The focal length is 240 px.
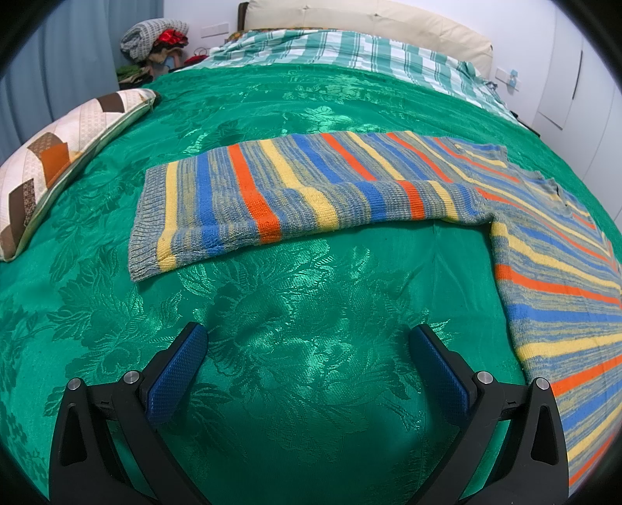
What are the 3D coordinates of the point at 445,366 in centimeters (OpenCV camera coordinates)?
(5.1, 4.1, 7.1)

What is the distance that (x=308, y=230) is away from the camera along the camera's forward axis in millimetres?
128

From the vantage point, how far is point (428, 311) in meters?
0.12

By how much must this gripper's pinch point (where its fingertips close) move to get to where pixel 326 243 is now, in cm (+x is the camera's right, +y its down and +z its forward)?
(1.1, -4.1, 0.2)

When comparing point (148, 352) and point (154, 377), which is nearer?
point (154, 377)

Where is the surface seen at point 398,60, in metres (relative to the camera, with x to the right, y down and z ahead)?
(0.465, -1.007, 0.856)

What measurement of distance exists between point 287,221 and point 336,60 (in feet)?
3.66

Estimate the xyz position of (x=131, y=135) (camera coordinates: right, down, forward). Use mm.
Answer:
(-249, -170, 238)

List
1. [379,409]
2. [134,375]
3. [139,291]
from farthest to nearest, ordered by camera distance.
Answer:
[139,291], [379,409], [134,375]

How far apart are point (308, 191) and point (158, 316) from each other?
0.365ft

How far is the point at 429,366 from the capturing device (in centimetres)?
8.4

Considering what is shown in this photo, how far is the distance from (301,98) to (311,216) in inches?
10.68

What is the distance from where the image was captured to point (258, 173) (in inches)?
6.36

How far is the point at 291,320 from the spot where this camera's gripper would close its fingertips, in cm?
2.1

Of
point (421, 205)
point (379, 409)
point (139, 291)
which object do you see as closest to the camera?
point (379, 409)

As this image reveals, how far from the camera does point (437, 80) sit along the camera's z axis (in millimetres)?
859

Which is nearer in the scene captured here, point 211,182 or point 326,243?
point 326,243

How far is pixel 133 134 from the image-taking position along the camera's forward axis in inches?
9.45

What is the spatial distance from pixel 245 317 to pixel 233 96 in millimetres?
355

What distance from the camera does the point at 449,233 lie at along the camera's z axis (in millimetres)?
147

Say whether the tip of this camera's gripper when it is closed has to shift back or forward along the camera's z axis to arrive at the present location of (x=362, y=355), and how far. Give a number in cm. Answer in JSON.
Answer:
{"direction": "back", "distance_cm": 2.6}

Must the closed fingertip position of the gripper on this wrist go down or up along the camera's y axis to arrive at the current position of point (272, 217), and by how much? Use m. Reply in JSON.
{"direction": "up", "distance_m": 0.055}

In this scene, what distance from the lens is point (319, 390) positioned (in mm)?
95

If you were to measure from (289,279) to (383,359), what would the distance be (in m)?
0.06

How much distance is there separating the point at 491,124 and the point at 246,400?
709mm

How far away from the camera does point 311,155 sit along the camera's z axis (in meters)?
0.18
